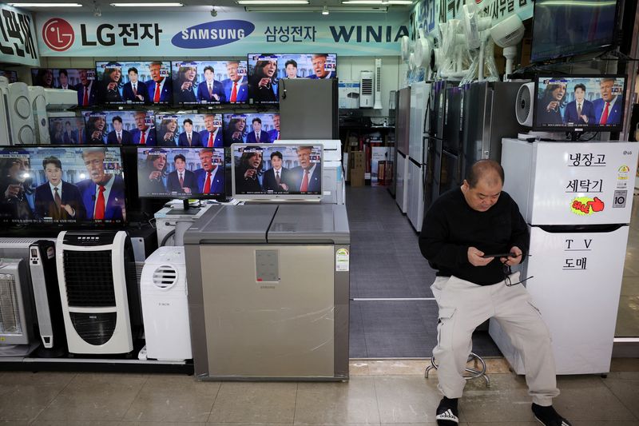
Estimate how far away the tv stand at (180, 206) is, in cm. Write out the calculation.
Edges: (165, 205), (200, 205)
True size ≈ 24.6 cm
Size in the image = 200 − 165 = 35 px
Focal length ≈ 500 px
Distance = focal length × true size / size in the image = 500 × 24.6 / 35 = 351.4 cm
